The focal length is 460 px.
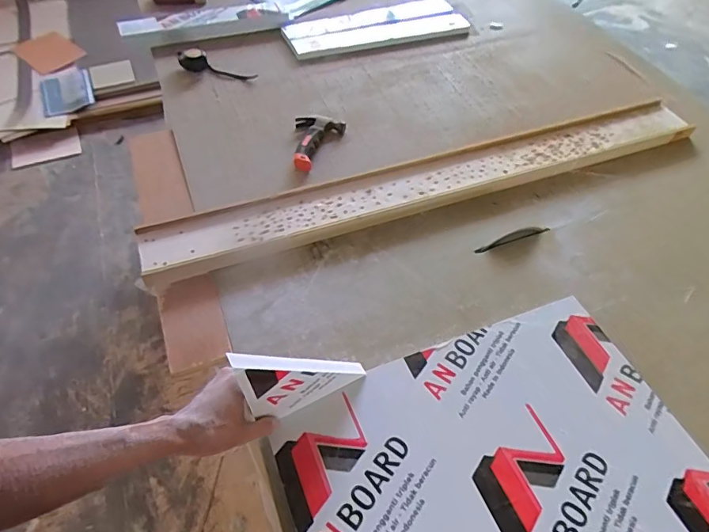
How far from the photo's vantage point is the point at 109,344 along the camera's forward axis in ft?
4.962

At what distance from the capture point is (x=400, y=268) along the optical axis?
2.545ft

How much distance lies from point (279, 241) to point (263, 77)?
485 millimetres

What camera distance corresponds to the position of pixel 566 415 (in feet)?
1.980

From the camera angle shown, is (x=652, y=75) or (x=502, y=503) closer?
(x=502, y=503)

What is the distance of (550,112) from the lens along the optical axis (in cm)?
105.4

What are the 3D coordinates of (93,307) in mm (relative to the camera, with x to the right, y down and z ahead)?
(-917, 146, 1630)

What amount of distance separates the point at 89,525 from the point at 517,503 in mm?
1159

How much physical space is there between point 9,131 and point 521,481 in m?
2.292

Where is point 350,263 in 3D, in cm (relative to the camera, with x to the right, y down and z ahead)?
(-0.6, -0.5, 78.5)

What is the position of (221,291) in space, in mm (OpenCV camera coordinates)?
(-212, 41, 740)

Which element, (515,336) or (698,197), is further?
(698,197)

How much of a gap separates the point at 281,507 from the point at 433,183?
1.957 ft

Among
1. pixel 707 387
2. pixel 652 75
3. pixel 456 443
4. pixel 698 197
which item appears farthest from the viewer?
pixel 652 75

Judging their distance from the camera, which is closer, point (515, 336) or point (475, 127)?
point (515, 336)

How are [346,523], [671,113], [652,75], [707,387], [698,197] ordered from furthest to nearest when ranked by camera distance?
[652,75] → [671,113] → [698,197] → [707,387] → [346,523]

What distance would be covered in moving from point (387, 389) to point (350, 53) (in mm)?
851

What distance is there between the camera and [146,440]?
48.2cm

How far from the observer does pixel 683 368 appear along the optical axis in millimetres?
680

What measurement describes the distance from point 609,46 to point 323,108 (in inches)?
29.31

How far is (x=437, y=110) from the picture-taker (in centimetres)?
102.5

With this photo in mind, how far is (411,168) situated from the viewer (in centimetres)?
89.0

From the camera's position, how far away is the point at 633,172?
36.41 inches
